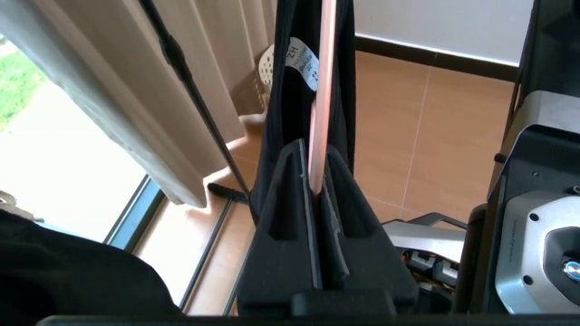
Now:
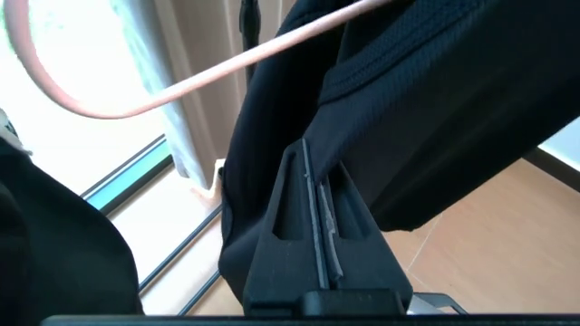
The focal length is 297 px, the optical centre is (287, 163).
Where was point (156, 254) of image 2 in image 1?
[181, 280]
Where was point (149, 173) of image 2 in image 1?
[146, 213]
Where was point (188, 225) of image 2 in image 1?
[198, 244]
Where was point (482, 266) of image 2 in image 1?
[463, 178]
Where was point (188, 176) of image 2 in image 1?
[182, 202]
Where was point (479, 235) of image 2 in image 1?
[452, 153]
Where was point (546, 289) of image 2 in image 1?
hidden
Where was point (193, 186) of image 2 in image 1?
[191, 209]
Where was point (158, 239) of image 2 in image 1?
[177, 267]
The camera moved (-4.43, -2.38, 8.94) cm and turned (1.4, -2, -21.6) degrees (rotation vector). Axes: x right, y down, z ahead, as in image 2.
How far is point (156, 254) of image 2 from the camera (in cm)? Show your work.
In image 1: (181, 280)
Lens distortion: small
Without the rotation = (181, 280) rotated by (-1.4, 2, 21.6) degrees = (155, 241)
Disparity in y = 241 - 254 = -13 px
Pixels from centre = 241 - 163 = 78 px
Depth = (focal length × move down - pixels from centre × move ahead) / disparity = (297 × (-2.38) - 78 × 8.94) / (-13) = (-706.86 - 697.32) / (-13) = -1404.18 / (-13) = 108.0 cm
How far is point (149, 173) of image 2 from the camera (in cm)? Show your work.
In image 1: (146, 213)
Lens distortion: small
Without the rotation = (146, 213) rotated by (-1.4, 2, 21.6) degrees = (148, 167)
Disparity in y = 167 - 173 = -6 px, too small to triangulate
Depth by eye ≈ 120.2 cm
